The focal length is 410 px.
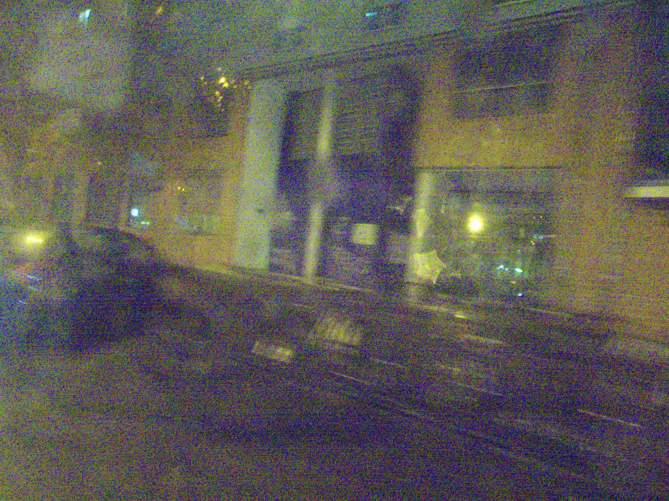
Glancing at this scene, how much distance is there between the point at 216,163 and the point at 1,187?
20212 millimetres

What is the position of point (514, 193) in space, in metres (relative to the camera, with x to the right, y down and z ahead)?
(5.57, -1.71, 12.94)

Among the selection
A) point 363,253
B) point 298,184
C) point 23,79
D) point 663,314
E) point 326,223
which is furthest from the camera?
point 298,184

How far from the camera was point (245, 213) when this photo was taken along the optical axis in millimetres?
15594

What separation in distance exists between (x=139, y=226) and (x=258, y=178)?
21.0ft

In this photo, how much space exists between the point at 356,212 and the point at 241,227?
478cm

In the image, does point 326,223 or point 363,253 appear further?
point 326,223

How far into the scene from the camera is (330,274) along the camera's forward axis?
13.7 m

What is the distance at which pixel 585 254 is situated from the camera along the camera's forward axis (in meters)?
9.51

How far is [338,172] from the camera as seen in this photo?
13860 mm

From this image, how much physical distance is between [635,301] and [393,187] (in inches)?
267

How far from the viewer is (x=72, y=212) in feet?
69.9

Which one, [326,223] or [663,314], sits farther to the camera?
[326,223]

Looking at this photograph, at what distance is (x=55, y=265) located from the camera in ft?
14.8

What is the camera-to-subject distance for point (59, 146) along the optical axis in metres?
22.5

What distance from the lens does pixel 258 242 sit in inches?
644

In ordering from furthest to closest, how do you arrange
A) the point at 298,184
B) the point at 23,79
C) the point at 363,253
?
the point at 298,184 → the point at 363,253 → the point at 23,79

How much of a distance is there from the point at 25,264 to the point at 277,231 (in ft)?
37.4

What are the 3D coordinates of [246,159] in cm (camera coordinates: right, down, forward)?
(-328, -329, 1543)

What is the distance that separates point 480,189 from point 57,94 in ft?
40.2

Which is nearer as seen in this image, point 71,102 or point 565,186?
point 71,102

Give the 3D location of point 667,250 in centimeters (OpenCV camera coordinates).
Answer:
(694, 0, 878)

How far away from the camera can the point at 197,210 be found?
53.5 feet
